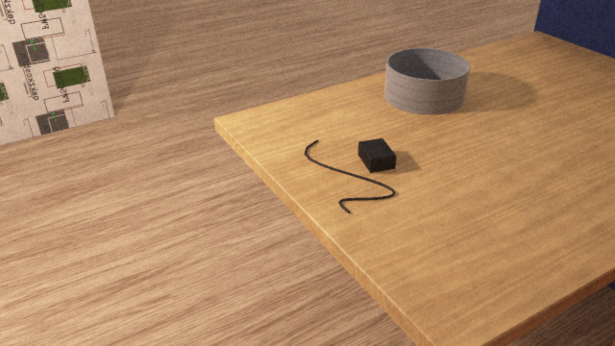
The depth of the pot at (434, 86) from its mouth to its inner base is 68 millimetres.
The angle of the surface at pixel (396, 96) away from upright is 0 deg.
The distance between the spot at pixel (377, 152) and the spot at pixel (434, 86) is 224 millimetres.
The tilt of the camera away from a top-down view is 56 deg.
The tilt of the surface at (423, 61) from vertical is 0 deg.
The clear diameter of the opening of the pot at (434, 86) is 160 millimetres.
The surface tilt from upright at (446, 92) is 0 deg.
